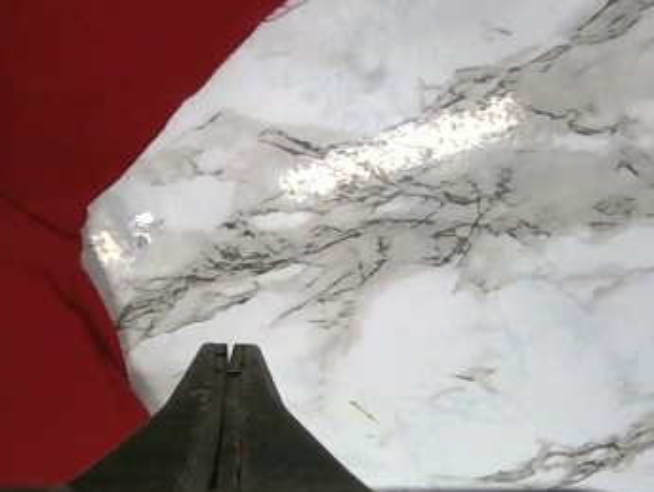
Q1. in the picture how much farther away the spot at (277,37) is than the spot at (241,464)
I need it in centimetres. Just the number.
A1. 12.1

